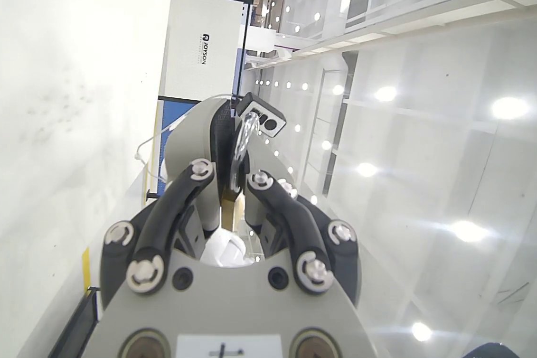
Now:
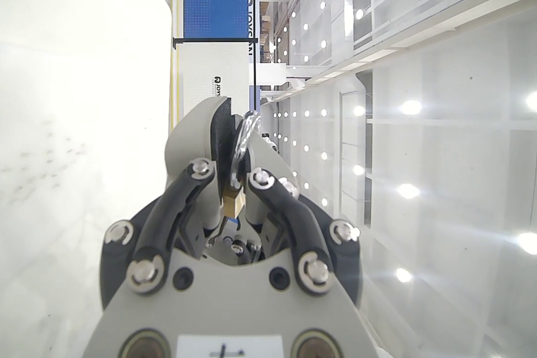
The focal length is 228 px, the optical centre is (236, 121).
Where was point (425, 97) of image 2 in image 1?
[401, 86]
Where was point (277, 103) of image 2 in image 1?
[260, 70]
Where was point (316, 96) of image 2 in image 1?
[300, 69]
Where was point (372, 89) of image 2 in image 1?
[354, 70]
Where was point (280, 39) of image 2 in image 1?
[275, 3]
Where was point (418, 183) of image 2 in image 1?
[376, 164]
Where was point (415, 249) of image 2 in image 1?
[363, 219]
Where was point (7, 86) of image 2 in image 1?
[32, 28]
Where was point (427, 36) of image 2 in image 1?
[417, 27]
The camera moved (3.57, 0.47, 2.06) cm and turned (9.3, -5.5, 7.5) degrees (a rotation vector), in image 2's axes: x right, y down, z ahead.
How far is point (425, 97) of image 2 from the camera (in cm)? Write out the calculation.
In image 1: (401, 86)
Lens distortion: too large to triangulate
Estimated depth ≈ 358.3 cm
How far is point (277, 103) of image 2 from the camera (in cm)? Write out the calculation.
In image 1: (260, 70)
Lens distortion: small
With the camera's turn undone = (260, 70) rotated by (-9.3, 5.5, -7.5) degrees = (277, 103)
Shift in x = 277 − 277 = 0 px, too small to triangulate
Estimated depth ≈ 698.8 cm
